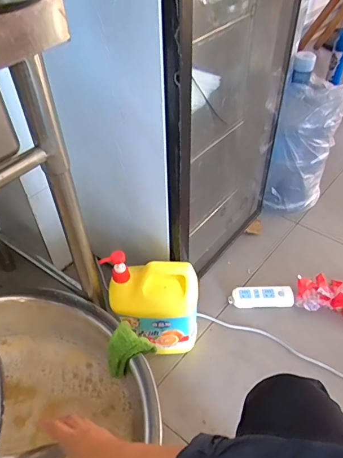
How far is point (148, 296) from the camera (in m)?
0.819
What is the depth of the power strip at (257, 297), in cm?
105.0
